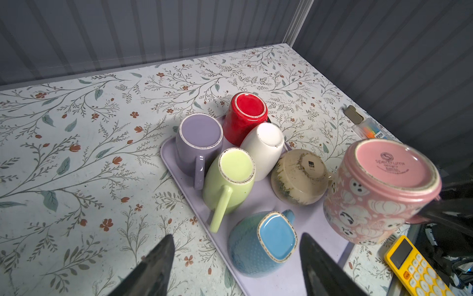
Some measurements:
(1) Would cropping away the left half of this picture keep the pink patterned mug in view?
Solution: Yes
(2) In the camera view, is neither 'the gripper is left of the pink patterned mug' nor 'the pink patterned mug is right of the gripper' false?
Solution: Yes
